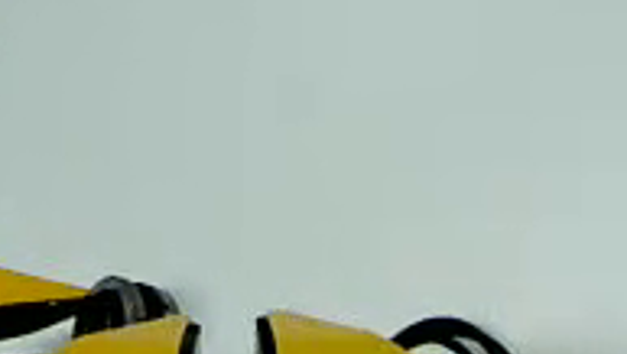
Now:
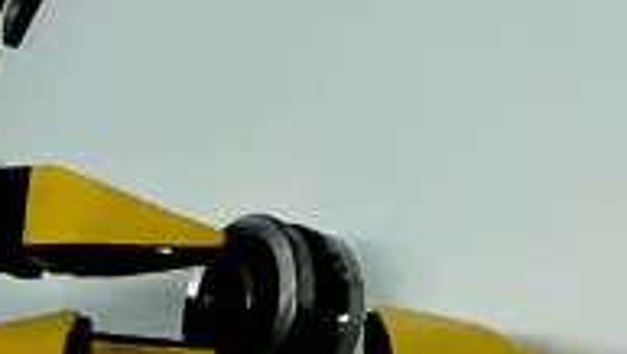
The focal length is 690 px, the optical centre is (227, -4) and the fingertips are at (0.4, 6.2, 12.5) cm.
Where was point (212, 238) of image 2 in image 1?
[81, 293]
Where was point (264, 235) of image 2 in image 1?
[118, 291]
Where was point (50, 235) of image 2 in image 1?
out of view
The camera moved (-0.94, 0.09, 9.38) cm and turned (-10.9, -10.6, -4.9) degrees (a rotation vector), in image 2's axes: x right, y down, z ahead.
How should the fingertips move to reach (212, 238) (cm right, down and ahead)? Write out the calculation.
Same point in image 1: (81, 293)
Lens distortion: too large to triangulate
Depth by eye ≈ 14.4 cm
Right of the camera ≈ -0.3 cm
Down from the camera ≈ 5.3 cm
From the fingertips = (right, down, depth) - fingertips = (-0.3, 5.3, 14.4) - (0.4, 6.2, 12.5) = (-0.7, -0.9, 1.9) cm
Is that point where the fingertips would close? no
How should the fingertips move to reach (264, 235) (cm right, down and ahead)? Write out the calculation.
Same point in image 1: (118, 291)
Lens distortion: too large to triangulate
Depth by eye ≈ 13.9 cm
Right of the camera ≈ 0.8 cm
Down from the camera ≈ 5.0 cm
From the fingertips = (right, down, depth) - fingertips = (0.8, 5.0, 13.9) - (0.4, 6.2, 12.5) = (0.4, -1.2, 1.4) cm
Is that point where the fingertips would close? maybe
